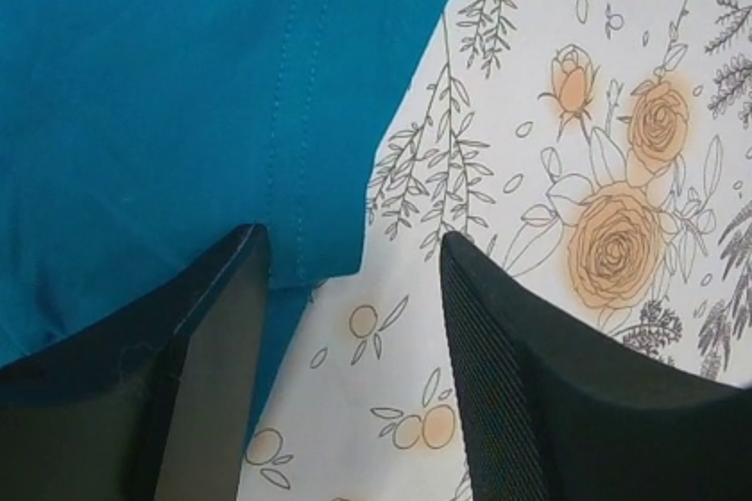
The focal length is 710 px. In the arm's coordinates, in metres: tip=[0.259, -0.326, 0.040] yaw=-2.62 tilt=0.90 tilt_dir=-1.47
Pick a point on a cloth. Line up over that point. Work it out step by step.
Cloth: pixel (677, 40)
Going straight down, the gripper lands at: (330, 235)
Offset right in the image ≈ 0.127 m
Offset up in the image ≈ 0.050 m
Image right, in the arm's axes = (cos(yaw), sin(yaw)) = (cos(-2.62), sin(-2.62)) = (-0.867, -0.498)
Image up, in the arm's axes = (-sin(yaw), cos(yaw)) = (0.498, -0.867)
Move = offset right × image right + offset up × image up = 0.127 × (-0.867, -0.498) + 0.050 × (0.498, -0.867) = (-0.085, -0.107) m
New position = tip + move = (0.259, -0.326) + (-0.085, -0.107) = (0.174, -0.433) m
Distance to move = √((-0.085)² + (-0.107)²) = 0.137 m
Lined up to begin with (within 0.02 m)? 0.137 ≥ 0.02, so no
